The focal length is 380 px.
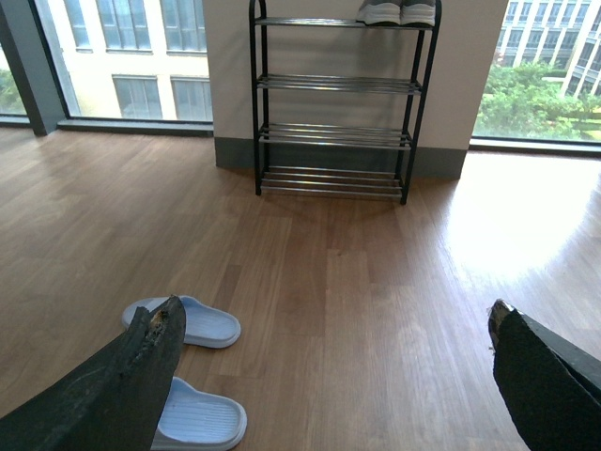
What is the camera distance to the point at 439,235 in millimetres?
1078

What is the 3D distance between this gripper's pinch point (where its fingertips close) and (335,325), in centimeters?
70.1

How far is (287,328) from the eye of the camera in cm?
76.8

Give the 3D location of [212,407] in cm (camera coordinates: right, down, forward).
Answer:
(-13.7, 27.7, 58.5)

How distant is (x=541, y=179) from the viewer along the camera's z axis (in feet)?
4.647

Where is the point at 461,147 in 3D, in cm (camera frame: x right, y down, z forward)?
(58.6, -29.9, 135.2)

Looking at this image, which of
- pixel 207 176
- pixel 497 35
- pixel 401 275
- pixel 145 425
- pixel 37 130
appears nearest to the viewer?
pixel 145 425

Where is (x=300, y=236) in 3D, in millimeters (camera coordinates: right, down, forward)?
(3, 16, 1063)

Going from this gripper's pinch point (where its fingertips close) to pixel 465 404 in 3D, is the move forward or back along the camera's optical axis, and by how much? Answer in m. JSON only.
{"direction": "forward", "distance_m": 0.530}

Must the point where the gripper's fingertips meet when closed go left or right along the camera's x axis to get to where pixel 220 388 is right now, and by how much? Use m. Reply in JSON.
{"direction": "left", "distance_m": 0.148}

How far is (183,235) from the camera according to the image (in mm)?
1061

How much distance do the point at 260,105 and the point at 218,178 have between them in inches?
12.05

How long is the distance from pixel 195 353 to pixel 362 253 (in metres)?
0.493

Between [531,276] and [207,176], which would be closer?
[531,276]

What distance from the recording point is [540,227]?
112.0 cm

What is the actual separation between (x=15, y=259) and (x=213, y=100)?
0.792 metres

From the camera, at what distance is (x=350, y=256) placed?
0.980m

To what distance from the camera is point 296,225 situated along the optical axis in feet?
3.656

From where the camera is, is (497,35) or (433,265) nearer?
(433,265)

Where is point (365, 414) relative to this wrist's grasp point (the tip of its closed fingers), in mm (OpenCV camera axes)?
(100, 282, 512)

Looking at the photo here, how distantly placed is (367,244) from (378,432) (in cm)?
52.5

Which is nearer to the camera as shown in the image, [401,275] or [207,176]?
[401,275]

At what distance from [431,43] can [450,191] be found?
0.536 m

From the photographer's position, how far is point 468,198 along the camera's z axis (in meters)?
1.279

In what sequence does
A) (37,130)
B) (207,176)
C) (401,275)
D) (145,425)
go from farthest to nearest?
(37,130)
(207,176)
(401,275)
(145,425)

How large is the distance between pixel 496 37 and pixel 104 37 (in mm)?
1613

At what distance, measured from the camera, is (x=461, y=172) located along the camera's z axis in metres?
1.405
